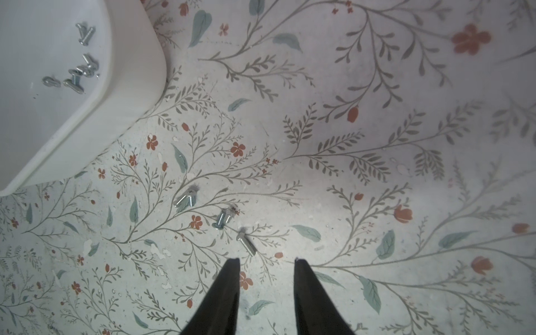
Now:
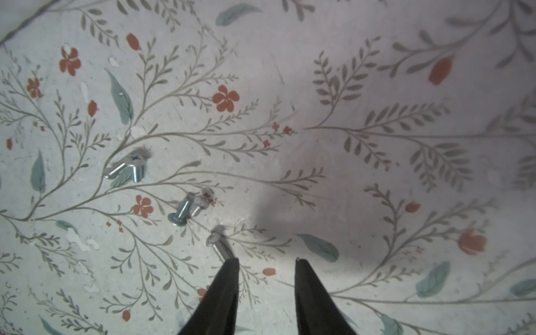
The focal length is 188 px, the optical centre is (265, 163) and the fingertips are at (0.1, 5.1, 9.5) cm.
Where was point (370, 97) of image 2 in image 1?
[317, 135]
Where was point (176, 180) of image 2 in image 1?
[214, 202]
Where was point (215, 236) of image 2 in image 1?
[241, 235]
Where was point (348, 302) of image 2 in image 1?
[334, 270]
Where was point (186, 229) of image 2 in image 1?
[223, 233]
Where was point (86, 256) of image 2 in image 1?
[162, 262]
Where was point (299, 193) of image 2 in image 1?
[288, 198]
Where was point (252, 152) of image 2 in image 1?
[256, 177]
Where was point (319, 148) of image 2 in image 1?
[295, 168]
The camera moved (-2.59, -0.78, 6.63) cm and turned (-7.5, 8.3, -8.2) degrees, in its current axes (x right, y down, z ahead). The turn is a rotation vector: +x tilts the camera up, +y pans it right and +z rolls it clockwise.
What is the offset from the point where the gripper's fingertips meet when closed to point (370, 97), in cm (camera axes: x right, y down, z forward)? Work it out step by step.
In image 1: (317, 135)
Lens distortion: small
With the camera's turn undone = (317, 135) rotated by (7.5, -8.3, 8.2) degrees = (295, 116)
Shift in x = 295 − 370 = -75 px
Pixels from centre = 295 − 265 = 30 px
Depth = (focal length × move right − pixels from centre × move ahead) / shift = (188 × (-2.59) − 30 × 6.63) / (-75) = (-486.92 − 198.9) / (-75) = -685.82 / (-75) = 9.1 cm
Right of the camera ≈ 5.1 cm
Down from the camera ≈ -3.0 cm
From the fingertips = (right, down, depth) − fingertips = (5.1, -3.0, 9.1) − (0.1, 5.1, 9.5) = (5.0, -8.1, -0.4) cm
Between the fingers? no
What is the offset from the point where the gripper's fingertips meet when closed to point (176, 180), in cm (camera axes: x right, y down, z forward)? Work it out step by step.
In image 1: (214, 202)
Lens distortion: small, but non-square pixels can throw off triangulation
Estimated depth ≈ 11.9 cm
Right of the camera = (x − centre x) × depth / focal length = (176 − 265) × 11.9 / 188 = -5.6 cm
Down from the camera = (y − centre y) × depth / focal length = (180 − 163) × 11.9 / 188 = 1.1 cm
From the fingertips = (right, down, depth) − fingertips = (-5.6, 1.1, 11.9) − (0.1, 5.1, 9.5) = (-5.7, -4.0, 2.4) cm
Between the fingers? no
